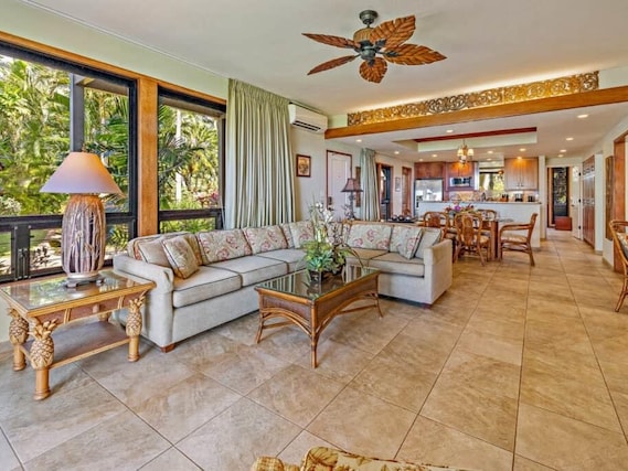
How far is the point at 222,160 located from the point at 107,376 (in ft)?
9.74

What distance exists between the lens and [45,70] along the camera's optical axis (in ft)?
9.56

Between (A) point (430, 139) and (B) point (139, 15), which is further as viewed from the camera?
(A) point (430, 139)

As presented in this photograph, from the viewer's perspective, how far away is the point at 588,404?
74.0 inches

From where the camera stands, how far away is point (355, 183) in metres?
6.55

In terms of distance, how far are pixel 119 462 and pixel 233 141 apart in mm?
3627

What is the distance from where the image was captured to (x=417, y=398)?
1958 mm

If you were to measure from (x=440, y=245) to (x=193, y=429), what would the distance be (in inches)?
121

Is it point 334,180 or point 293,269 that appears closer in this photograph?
point 293,269

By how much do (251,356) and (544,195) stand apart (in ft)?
33.4

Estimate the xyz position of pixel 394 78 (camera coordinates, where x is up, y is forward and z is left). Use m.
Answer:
(2.06, 4.25, -1.06)

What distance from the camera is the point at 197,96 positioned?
401 centimetres

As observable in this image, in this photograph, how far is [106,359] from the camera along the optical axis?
248cm

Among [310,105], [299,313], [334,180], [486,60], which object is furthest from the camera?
[334,180]

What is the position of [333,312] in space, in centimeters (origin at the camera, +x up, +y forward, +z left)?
(-62, 262, -16)

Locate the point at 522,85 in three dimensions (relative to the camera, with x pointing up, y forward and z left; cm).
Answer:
(204, 438, -284)

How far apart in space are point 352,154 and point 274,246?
3766 millimetres

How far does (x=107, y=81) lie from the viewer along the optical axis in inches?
129

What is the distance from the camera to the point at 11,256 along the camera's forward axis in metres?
2.75

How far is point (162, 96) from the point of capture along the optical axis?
3758mm

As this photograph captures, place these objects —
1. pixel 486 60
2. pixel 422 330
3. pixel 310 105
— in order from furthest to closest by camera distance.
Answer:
pixel 310 105
pixel 486 60
pixel 422 330

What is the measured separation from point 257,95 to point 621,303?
5067mm

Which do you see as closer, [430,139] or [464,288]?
[464,288]
